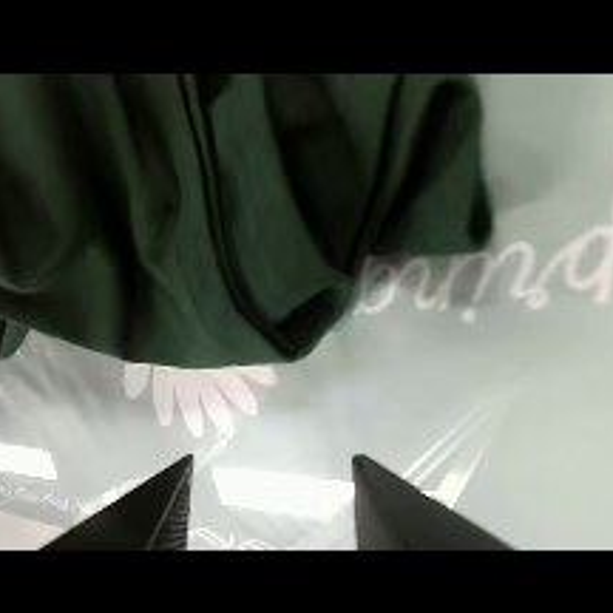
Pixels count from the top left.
From the camera, how far is the point at column 359, row 202?
Answer:
The distance between the camera and the point at column 359, row 202 comes out to 0.199 m.
I need the actual distance from the point at column 435, row 526 to the point at column 378, row 344, not the on-screen one.
Answer:
The distance of the point at column 435, row 526 from the point at column 378, row 344 is about 0.086 m.
What's the camera's distance to the point at column 83, row 398?
Answer:
The distance between the camera and the point at column 83, row 398 comes out to 0.351 m.
If you measured from the camera, would the point at column 378, row 344 or the point at column 435, row 526 be closer?
Answer:
Between the point at column 378, row 344 and the point at column 435, row 526, the one that comes first in depth is the point at column 435, row 526.
So how far away from us is the point at column 412, row 92 in this picture?
Answer:
The camera sees the point at column 412, row 92 at a depth of 0.181 m.
How far does the camera sit from the point at column 290, row 515?
Answer:
Measured from the camera, the point at column 290, row 515 is 0.274 m away.
How far is the point at column 492, row 143 from where the picture was taken?
Answer:
The distance between the camera and the point at column 492, row 143 comes out to 0.178 m.
How far is it from the point at column 412, row 92 over to the point at column 290, row 515?
Answer:
The distance from the point at column 412, row 92 to the point at column 290, row 515 is 0.177 m.
